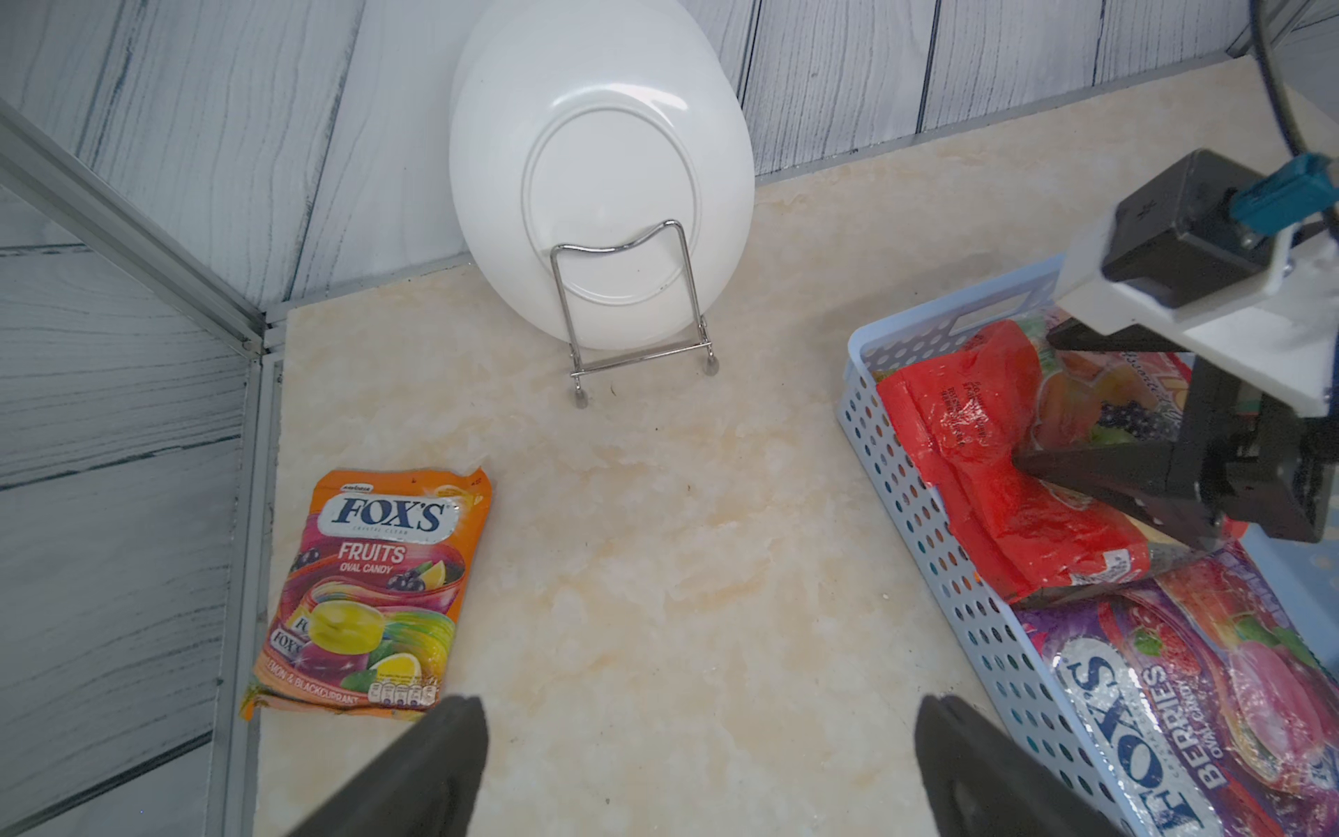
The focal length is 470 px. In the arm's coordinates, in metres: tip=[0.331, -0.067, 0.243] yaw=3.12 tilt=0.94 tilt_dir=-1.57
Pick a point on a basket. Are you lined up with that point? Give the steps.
Basket: at (923, 333)
Going straight down, the gripper lands at: (695, 701)
Gap right in the picture ≈ 0.162 m
Gap up in the picture ≈ 0.215 m
Picture right, in the arm's axes = (cos(yaw), sin(yaw)) = (cos(3.12), sin(3.12)) = (-1.000, 0.022)
Picture up, in the arm's axes = (-sin(yaw), cos(yaw)) = (-0.022, -1.000)
Move = gap right × picture right + gap up × picture up = 0.162 × (-1.000, 0.022) + 0.215 × (-0.022, -1.000) = (-0.167, -0.211) m
New position = tip + move = (0.331, -0.067) + (-0.167, -0.211) = (0.164, -0.278) m
Length of the move = √((-0.167)² + (-0.211)²) = 0.269 m
Lined up (within 0.02 m)? 0.269 ≥ 0.02, so no
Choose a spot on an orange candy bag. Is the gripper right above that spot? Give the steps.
Orange candy bag: at (360, 635)
Going straight down, the gripper lands at: (695, 701)
Gap right in the picture ≈ -0.214 m
Gap up in the picture ≈ 0.034 m
Picture right, in the arm's axes = (cos(yaw), sin(yaw)) = (cos(3.12), sin(3.12)) = (-1.000, 0.022)
Picture up, in the arm's axes = (-sin(yaw), cos(yaw)) = (-0.022, -1.000)
Move = gap right × picture right + gap up × picture up = -0.214 × (-1.000, 0.022) + 0.034 × (-0.022, -1.000) = (0.213, -0.039) m
New position = tip + move = (0.331, -0.067) + (0.213, -0.039) = (0.544, -0.106) m
Length of the move = √(0.213² + (-0.039)²) = 0.217 m
Lined up (within 0.02 m)? 0.217 ≥ 0.02, so no
